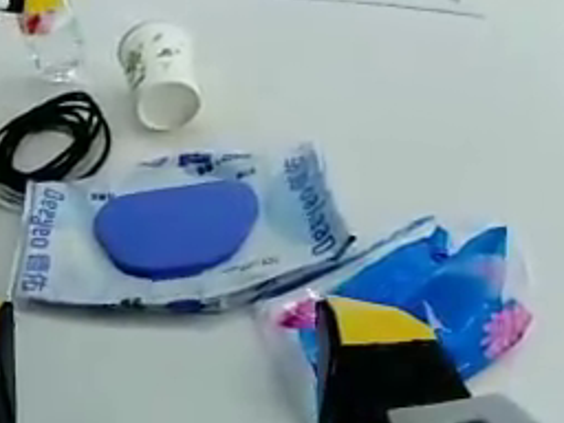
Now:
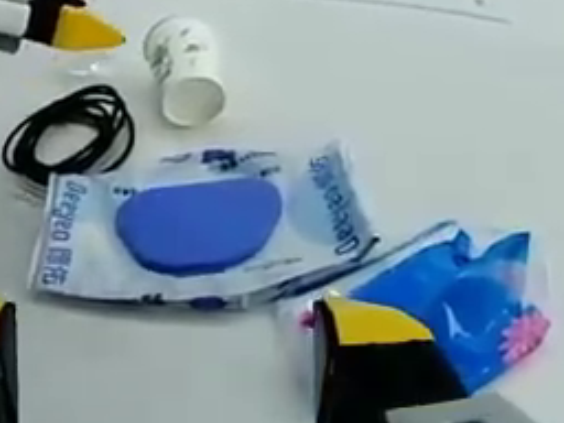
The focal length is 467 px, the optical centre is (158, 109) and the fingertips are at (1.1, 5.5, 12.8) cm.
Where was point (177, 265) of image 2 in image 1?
[154, 269]
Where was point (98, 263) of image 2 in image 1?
[76, 269]
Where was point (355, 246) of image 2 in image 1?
[332, 245]
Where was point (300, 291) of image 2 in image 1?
[278, 292]
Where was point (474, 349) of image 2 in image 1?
[454, 344]
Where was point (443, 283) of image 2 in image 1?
[422, 279]
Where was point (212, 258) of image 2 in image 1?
[189, 261]
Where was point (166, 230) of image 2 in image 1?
[143, 234]
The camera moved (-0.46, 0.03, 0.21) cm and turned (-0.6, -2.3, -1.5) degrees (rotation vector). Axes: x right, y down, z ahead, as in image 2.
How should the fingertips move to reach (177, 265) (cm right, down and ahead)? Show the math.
Match in image 1: (154, 269)
Lens distortion: small
Corrected for the turn = (154, 269) rotated by (0.6, 2.3, 1.5) degrees = (169, 264)
Disparity in x = 169 - 177 = -8 px, too small to triangulate
Depth: about 26.6 cm
Right of the camera: about 1.1 cm
Down from the camera: about 9.3 cm
From the fingertips = (right, down, depth) - fingertips = (1.1, 9.3, 26.6) - (1.1, 5.5, 12.8) = (0.0, 3.8, 13.8) cm
Between the fingers? no
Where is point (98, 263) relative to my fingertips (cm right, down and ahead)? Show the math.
Match in image 1: (76, 269)
Lens distortion: small
Corrected for the turn = (76, 269) rotated by (0.6, 2.3, 1.5) degrees = (91, 261)
Disparity in x = 91 - 98 = -7 px, too small to triangulate
Depth: about 28.1 cm
Right of the camera: about -3.8 cm
Down from the camera: about 9.7 cm
From the fingertips = (right, down, depth) - fingertips = (-3.8, 9.7, 28.1) - (1.1, 5.5, 12.8) = (-4.9, 4.2, 15.3) cm
Between the fingers? no
